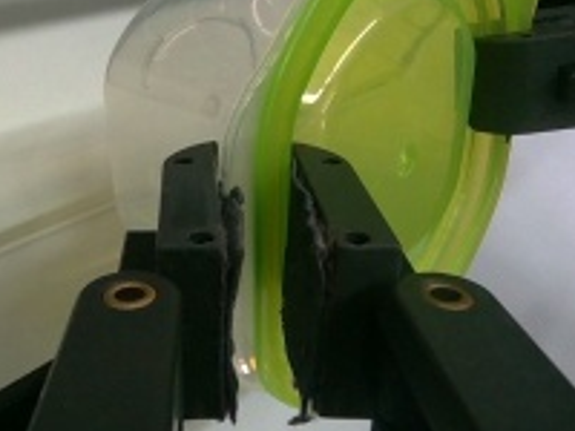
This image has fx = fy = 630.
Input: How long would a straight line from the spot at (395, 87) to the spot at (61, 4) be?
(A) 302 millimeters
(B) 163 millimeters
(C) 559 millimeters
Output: (B) 163 millimeters
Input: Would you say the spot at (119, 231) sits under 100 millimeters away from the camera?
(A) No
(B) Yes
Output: (A) No
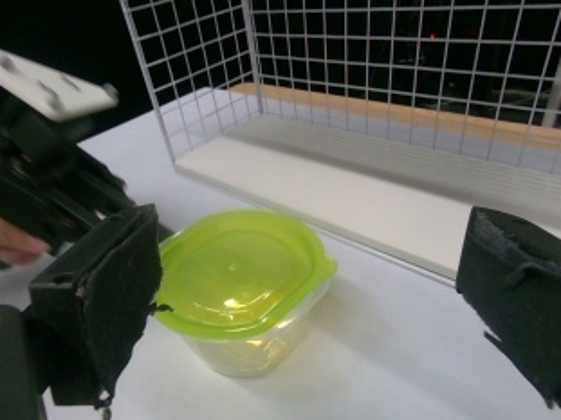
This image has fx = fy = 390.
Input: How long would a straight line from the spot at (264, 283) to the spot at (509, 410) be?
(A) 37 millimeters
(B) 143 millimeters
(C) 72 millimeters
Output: (B) 143 millimeters
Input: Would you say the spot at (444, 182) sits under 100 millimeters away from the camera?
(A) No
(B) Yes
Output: (A) No
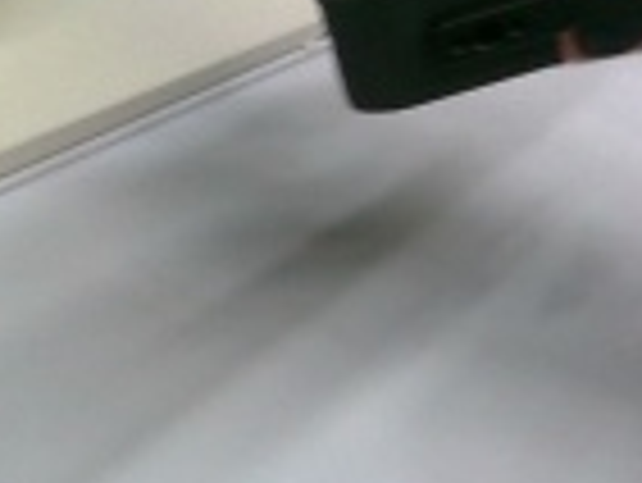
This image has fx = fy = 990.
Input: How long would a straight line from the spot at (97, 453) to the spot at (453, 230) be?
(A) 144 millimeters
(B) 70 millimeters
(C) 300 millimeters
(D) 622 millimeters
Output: (A) 144 millimeters
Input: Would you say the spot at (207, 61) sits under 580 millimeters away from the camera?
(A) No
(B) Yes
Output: (B) Yes
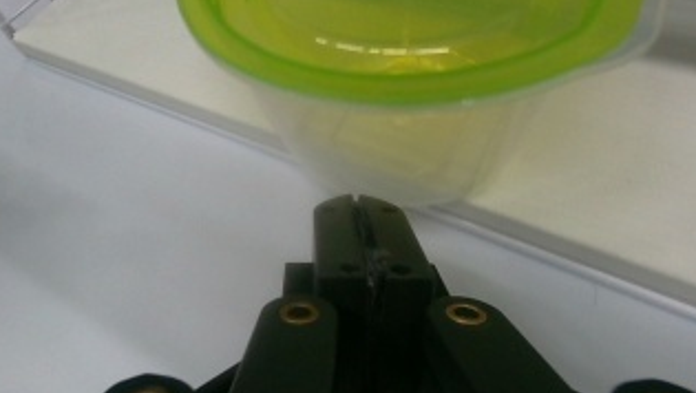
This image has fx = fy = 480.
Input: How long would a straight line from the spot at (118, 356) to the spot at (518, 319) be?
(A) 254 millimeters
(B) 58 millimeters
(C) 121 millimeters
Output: (C) 121 millimeters
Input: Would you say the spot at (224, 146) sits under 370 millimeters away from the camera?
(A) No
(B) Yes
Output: (B) Yes
